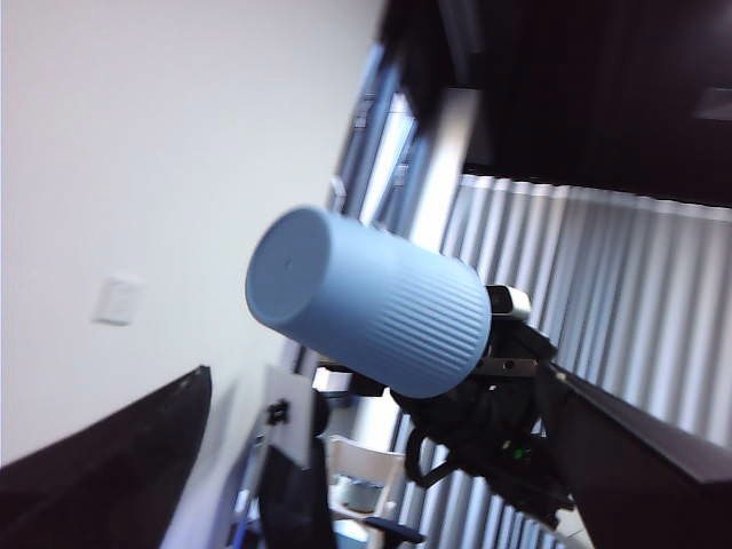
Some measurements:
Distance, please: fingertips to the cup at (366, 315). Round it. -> Looks like 11 centimeters.
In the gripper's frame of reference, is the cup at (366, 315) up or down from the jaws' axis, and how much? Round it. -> You'd move 3 centimeters down.
